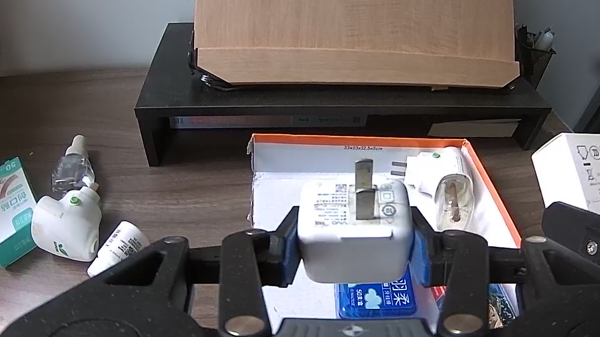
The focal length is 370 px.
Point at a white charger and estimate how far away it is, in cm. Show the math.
Pixel: (353, 229)
Edge pixels: (298, 223), (411, 219)
Apparent span = sqrt((411 - 298)^2 + (223 - 219)^2) = 113 px
True span: about 3.7 cm
Distance = focal length * true span / apparent span = 370 * 3.7 / 113 = 12.1 cm
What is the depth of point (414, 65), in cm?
38.8
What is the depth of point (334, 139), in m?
0.356
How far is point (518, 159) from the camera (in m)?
0.466
